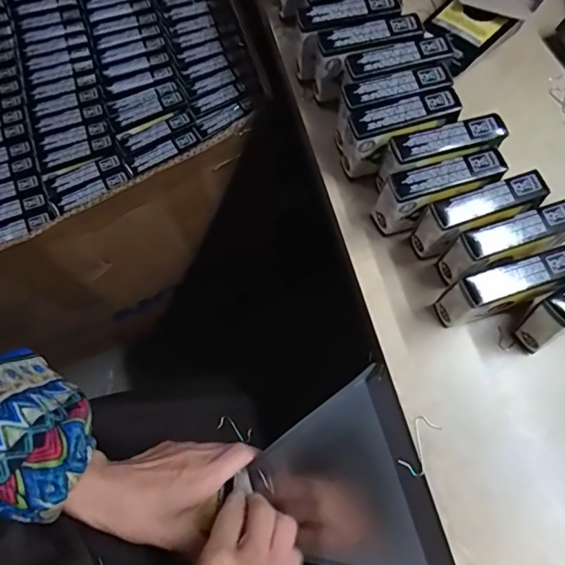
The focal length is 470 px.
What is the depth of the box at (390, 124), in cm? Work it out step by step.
Edge pixels: (341, 162), (453, 88)
Real size ≈ 9.3 cm
Size in the image = √((453 − 341)² + (162 − 88)²) = 134 px
Depth = focal length × real size ÷ size in the image = 470 × 9.3 ÷ 134 = 32.6 cm
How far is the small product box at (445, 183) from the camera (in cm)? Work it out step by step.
Edge pixels: (372, 219), (498, 149)
Real size ≈ 9.5 cm
Size in the image = √((498 − 372)² + (219 − 149)²) = 144 px
Depth = focal length × real size ÷ size in the image = 470 × 9.5 ÷ 144 = 31.0 cm
